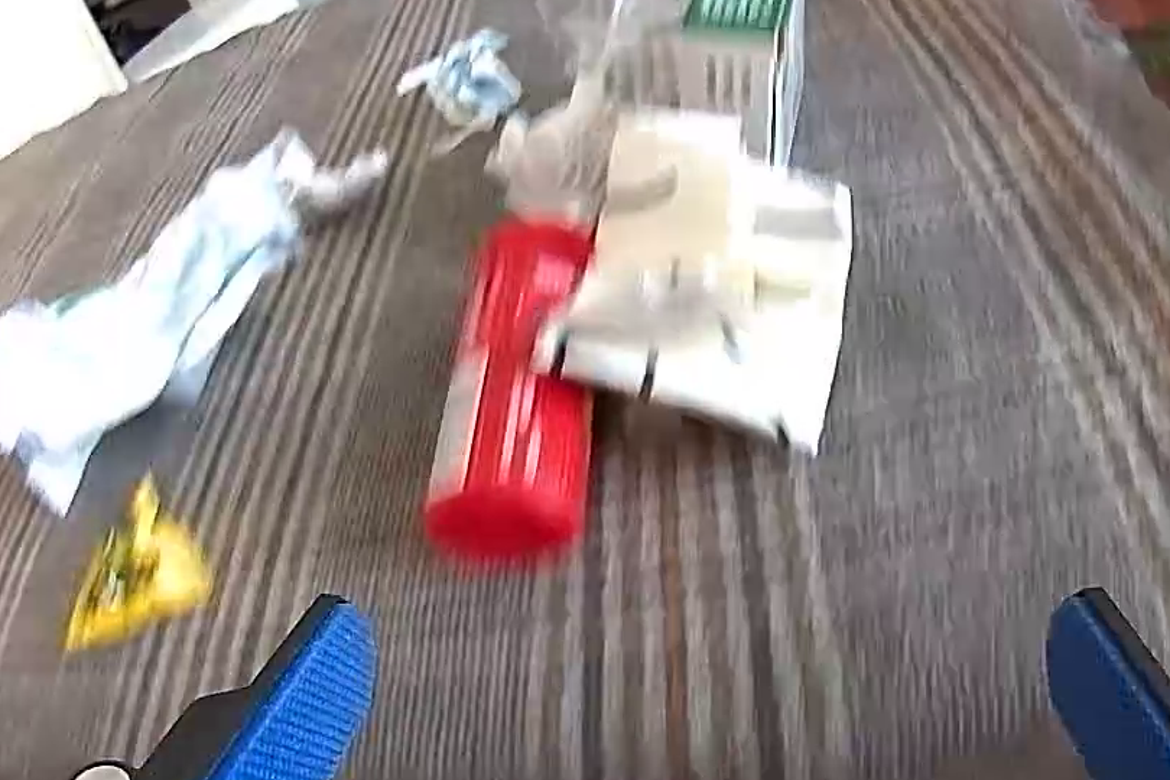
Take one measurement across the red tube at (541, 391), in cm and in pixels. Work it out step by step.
Actual size ≈ 3.1 cm
Edges: (452, 382), (591, 396)
Apparent size = √((591 - 452)² + (396 - 382)²) = 140 px
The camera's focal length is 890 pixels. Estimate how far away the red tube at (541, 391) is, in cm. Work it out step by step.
Depth = focal length · actual size / apparent size = 890 · 3.1 / 140 = 19.7 cm
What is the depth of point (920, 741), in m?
0.146
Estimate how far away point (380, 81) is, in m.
0.400
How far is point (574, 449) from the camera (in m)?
0.184
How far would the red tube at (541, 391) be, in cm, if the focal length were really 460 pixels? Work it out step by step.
Depth = focal length · actual size / apparent size = 460 · 3.1 / 140 = 10.2 cm
